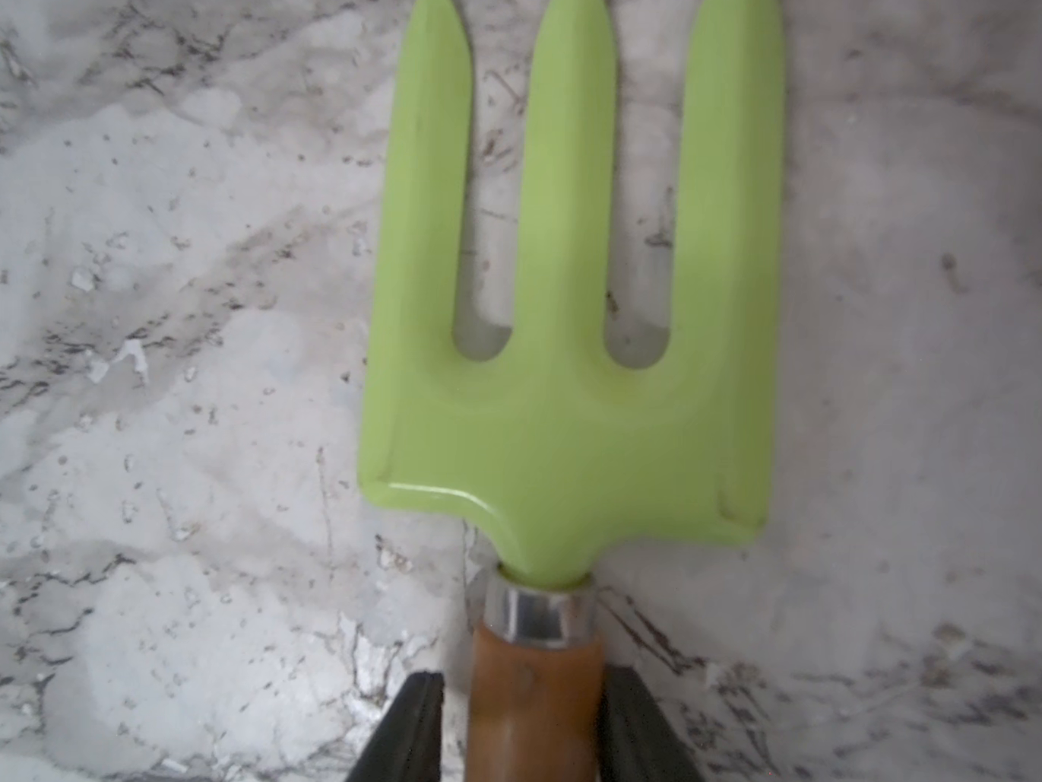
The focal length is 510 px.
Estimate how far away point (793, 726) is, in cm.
9.3
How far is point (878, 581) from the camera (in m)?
0.09
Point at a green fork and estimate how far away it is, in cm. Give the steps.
Position in the image: (571, 450)
Endpoints: (363, 405), (772, 421)
Size in pixels = √((772 − 363)² + (421 − 405)²) = 409 px
True size ≈ 6.9 cm
Distance from the camera = focal length × true size ÷ size in pixels = 510 × 6.9 ÷ 409 = 8.6 cm
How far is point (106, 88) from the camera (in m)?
0.11
